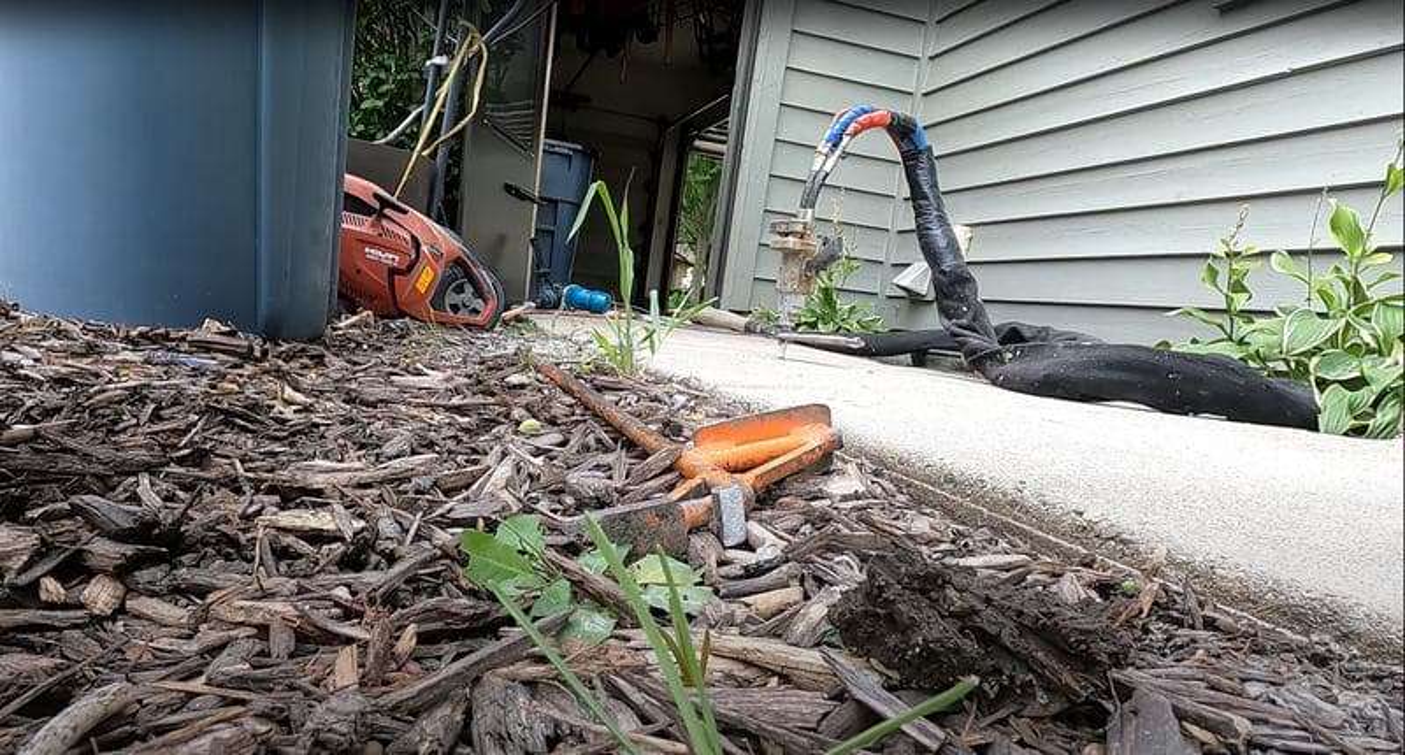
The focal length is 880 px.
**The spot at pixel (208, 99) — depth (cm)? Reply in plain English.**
The camera depth at the spot at pixel (208, 99) is 174 centimeters.

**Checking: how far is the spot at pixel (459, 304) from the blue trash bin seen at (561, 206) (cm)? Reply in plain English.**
The distance separating the spot at pixel (459, 304) and the blue trash bin seen at (561, 206) is roughly 184 centimeters.

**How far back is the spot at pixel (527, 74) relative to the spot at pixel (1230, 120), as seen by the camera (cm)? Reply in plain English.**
The depth gap between the spot at pixel (1230, 120) and the farther spot at pixel (527, 74) is 336 centimeters.

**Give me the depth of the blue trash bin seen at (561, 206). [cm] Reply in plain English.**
In this image, the depth of the blue trash bin seen at (561, 206) is roughly 462 centimeters.

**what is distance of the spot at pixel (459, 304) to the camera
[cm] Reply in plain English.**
The distance from the camera to the spot at pixel (459, 304) is 290 centimeters.

